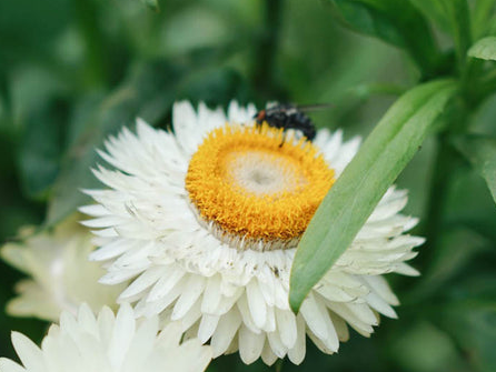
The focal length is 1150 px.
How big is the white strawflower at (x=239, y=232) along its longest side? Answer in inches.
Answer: 2.0 inches
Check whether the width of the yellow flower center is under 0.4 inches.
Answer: no
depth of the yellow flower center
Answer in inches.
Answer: 7.2 inches
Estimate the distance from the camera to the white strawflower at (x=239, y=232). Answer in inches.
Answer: 6.9 inches
